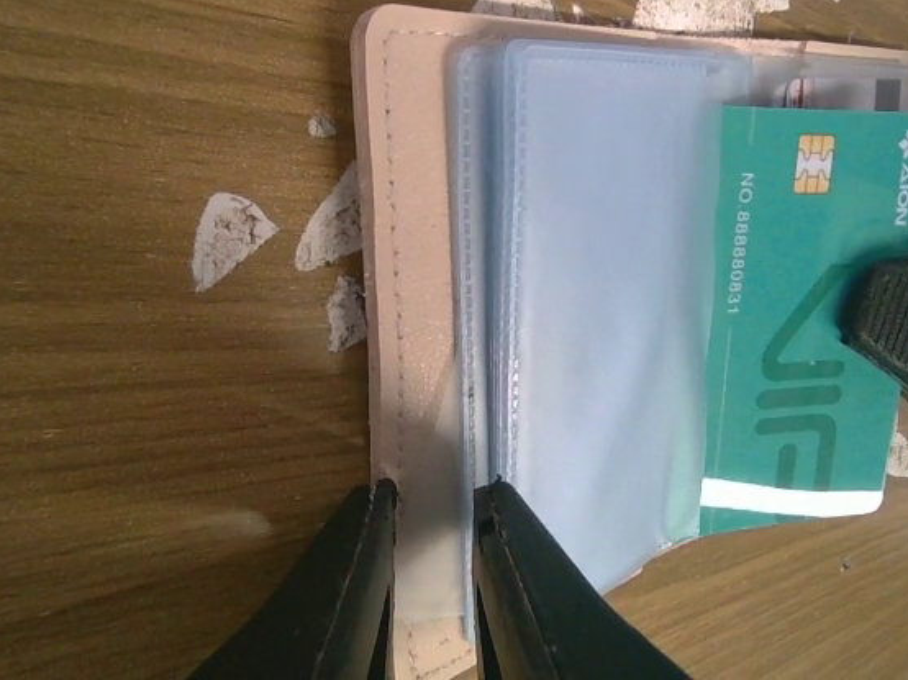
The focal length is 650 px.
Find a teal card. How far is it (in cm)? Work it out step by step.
Position in the image: (821, 189)
Edges: (803, 516), (828, 112)
Span in the image = sqrt((828 - 803)**2 + (516 - 112)**2) = 405 px
Actual span ~ 8.3 cm
Depth = focal length * actual span / span in the image = 650 * 8.3 / 405 = 13.3 cm
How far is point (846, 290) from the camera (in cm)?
12.6
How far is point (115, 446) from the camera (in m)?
0.076
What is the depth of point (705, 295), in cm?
12.0
